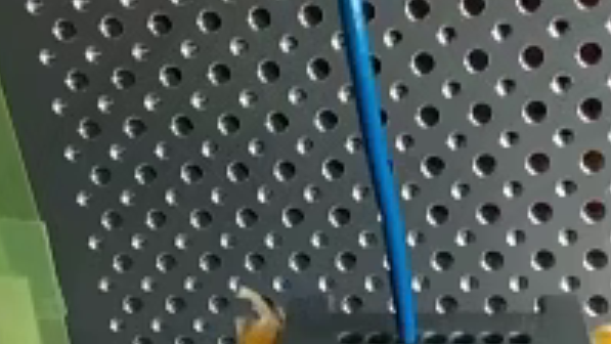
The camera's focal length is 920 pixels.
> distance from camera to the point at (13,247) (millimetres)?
About 424 mm from the camera.
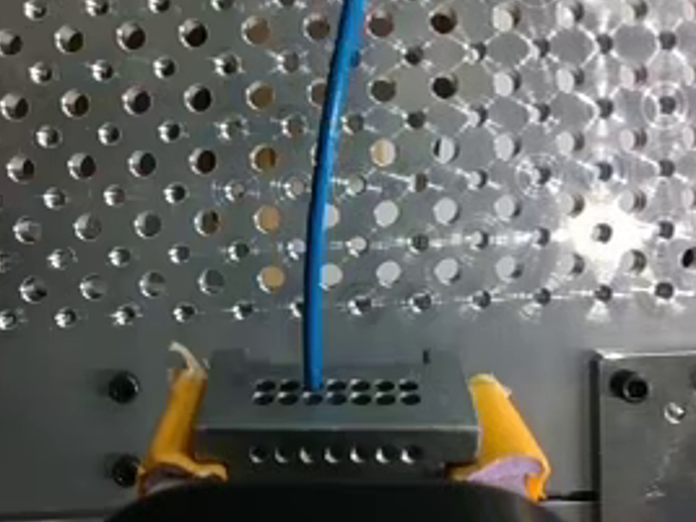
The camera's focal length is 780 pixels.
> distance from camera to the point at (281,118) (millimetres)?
About 257 mm from the camera.
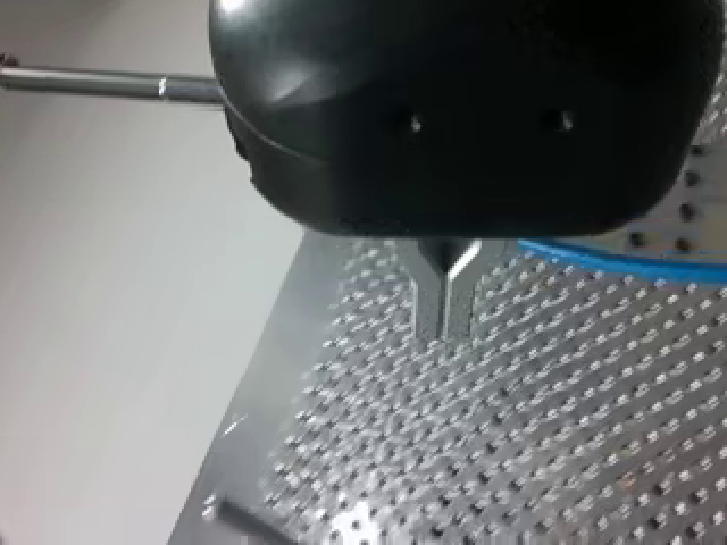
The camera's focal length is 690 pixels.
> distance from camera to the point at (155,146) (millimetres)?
About 699 mm from the camera.
